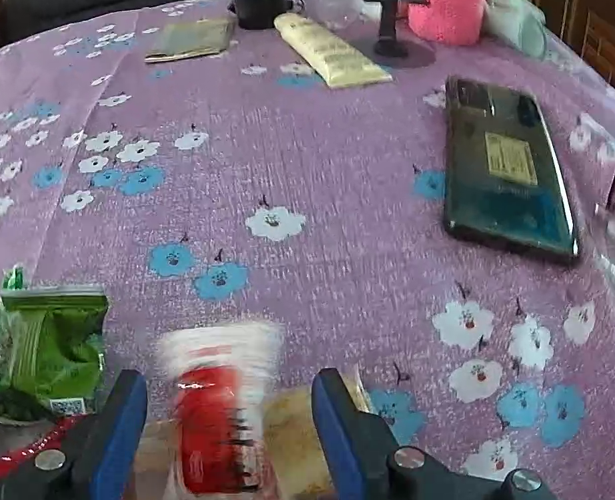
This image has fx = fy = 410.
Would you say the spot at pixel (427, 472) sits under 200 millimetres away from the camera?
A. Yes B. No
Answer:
A.
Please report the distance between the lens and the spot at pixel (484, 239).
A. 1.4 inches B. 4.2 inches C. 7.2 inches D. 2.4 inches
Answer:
C.
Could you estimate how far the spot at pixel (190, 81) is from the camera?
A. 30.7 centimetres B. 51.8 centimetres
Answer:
A.
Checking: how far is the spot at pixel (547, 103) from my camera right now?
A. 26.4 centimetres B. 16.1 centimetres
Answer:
A.
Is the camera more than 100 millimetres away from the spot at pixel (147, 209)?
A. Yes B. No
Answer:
A.
